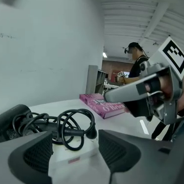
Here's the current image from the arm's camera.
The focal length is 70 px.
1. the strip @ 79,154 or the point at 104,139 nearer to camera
the point at 104,139
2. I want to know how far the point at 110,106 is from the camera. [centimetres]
37.0 centimetres
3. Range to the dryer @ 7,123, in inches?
3.2 inches
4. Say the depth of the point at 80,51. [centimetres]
73.7 centimetres
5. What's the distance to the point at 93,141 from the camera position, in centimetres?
14.8 centimetres
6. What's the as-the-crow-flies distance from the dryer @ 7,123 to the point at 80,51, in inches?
32.6 inches
